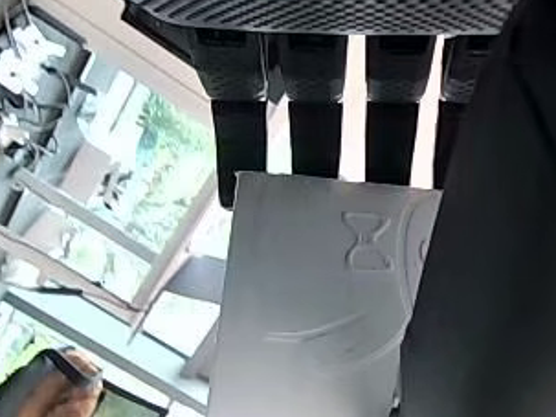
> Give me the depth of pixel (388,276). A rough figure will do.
0.12 metres or so.
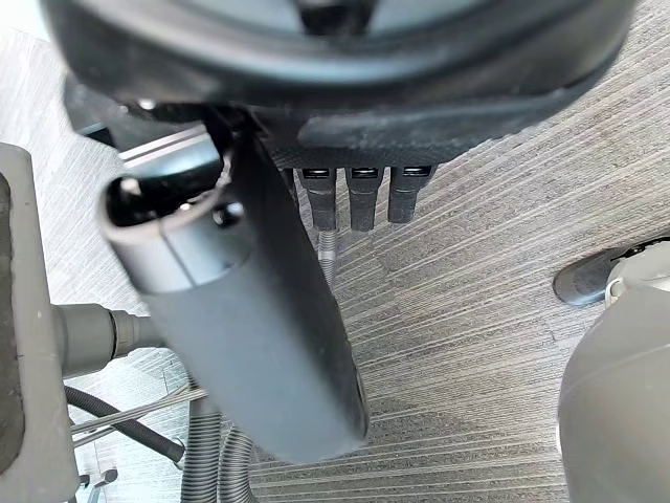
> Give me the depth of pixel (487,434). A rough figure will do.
0.63 metres or so.
